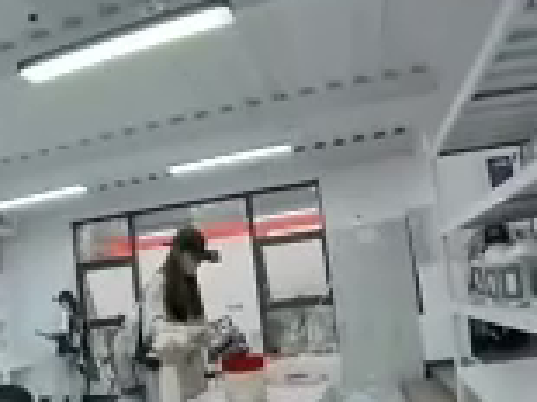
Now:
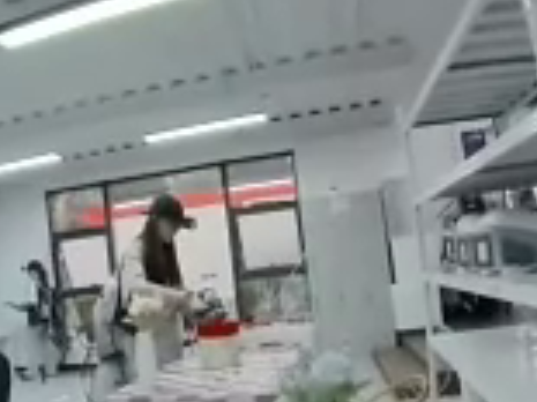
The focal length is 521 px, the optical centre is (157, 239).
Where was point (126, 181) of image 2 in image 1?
[151, 212]
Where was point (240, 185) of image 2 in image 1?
[265, 215]
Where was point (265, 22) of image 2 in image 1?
[288, 53]
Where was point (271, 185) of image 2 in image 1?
[297, 215]
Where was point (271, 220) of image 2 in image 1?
[297, 250]
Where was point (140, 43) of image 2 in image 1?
[164, 75]
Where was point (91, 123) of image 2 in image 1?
[117, 154]
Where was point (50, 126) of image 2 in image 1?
[76, 158]
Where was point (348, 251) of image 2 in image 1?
[374, 281]
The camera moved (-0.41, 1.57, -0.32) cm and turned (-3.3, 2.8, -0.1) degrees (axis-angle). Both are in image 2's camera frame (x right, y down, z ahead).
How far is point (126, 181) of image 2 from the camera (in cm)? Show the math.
In image 1: (151, 212)
Lens distortion: small
Corrected for the turn = (151, 212) rotated by (3.3, -2.8, 0.1) degrees = (125, 182)
Parallax in x = 125 - 126 = -1 px, too small to triangulate
Depth by eye: about 491.2 cm
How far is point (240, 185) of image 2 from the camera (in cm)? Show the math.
In image 1: (265, 215)
Lens distortion: small
Corrected for the turn = (265, 215) rotated by (3.3, -2.8, 0.1) degrees = (239, 185)
Parallax in x = 239 - 240 = -1 px, too small to triangulate
Depth by eye: about 486.2 cm
